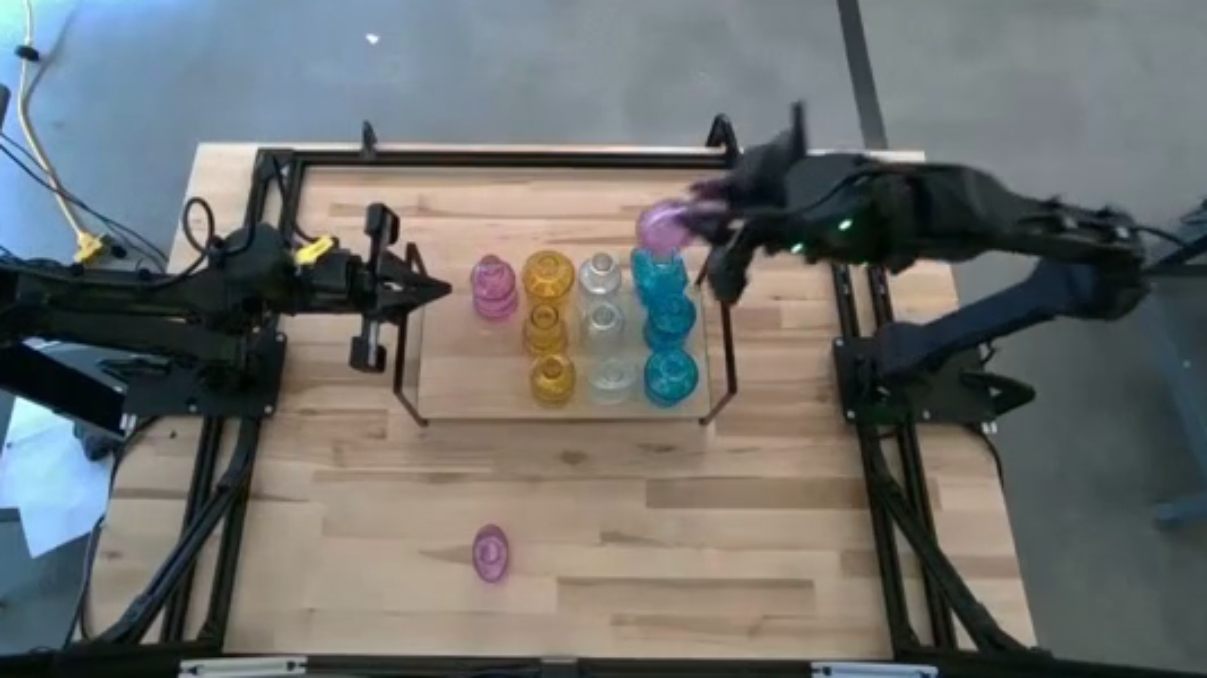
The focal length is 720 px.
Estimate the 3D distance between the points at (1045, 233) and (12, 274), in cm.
98.9
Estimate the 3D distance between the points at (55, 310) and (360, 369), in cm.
31.4
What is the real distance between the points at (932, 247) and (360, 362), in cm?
53.4
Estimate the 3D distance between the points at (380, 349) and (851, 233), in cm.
49.5
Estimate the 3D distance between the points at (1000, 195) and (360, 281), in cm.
60.7
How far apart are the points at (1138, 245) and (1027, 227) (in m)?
0.130
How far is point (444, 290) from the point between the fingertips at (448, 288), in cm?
0.7
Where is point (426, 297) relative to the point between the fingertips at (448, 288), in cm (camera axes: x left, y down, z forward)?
2.3, 0.9, -0.6
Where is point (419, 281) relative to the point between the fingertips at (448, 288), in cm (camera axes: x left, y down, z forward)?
3.1, -0.7, -0.2
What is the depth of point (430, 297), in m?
0.769
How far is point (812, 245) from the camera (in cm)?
63.3
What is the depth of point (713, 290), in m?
0.658
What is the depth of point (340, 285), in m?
0.714
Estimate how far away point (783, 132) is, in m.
0.696
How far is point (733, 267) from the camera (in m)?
0.638
